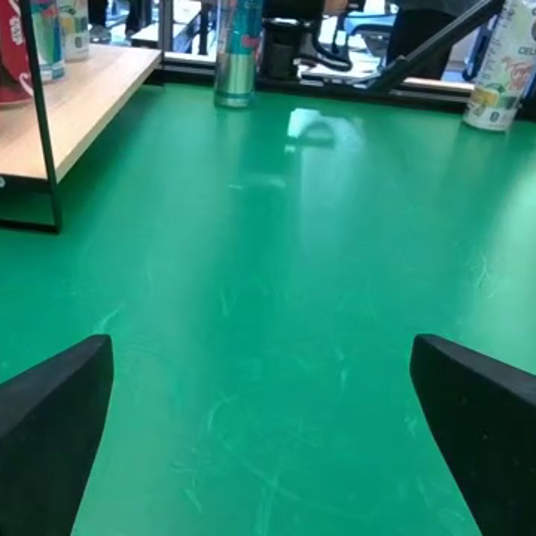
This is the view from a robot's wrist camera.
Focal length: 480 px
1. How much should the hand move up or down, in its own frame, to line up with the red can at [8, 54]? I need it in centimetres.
9.1 up
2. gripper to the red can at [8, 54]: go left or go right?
left
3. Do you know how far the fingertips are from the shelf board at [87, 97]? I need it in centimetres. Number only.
43.7
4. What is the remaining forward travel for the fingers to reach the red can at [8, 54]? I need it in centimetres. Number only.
35.1
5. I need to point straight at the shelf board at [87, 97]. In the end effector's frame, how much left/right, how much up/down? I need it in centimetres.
14.3 to the left, then 5.6 up
